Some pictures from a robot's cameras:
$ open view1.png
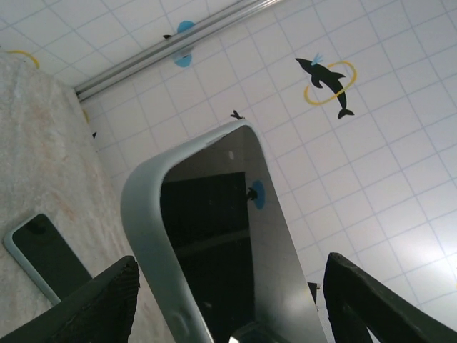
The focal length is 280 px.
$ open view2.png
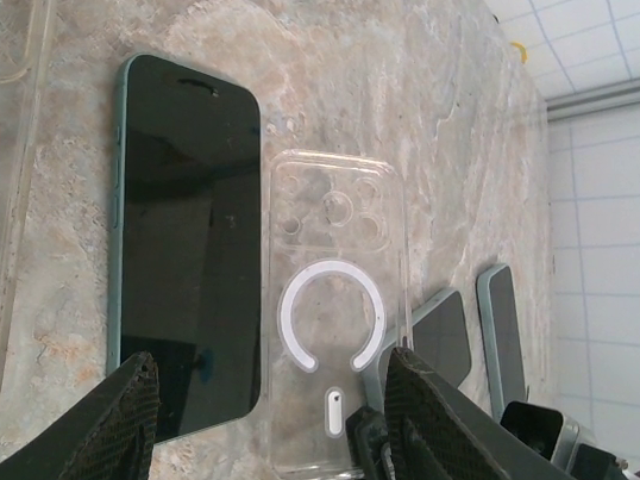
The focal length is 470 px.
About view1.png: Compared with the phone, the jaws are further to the right in the image.
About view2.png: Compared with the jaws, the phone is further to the left in the image.
